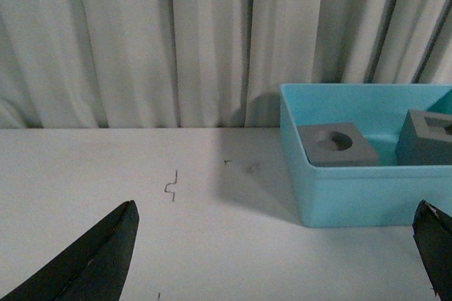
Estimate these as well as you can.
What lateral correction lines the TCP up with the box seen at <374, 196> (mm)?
right by 154 millimetres
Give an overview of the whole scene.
A light blue open container holding grey block-like objects sits on the right side of a white table. Pale curtains hang behind the table, and dark gripper fingers reach in from the lower left and right edges. The left side of the table is mostly empty.
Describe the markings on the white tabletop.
There are a few thin, dark, crooked lines on the surface, including a squiggly one near the middle.
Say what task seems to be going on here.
The gripper seems to be putting grey blocks into a bin or taking them out, though no block is being held right now.
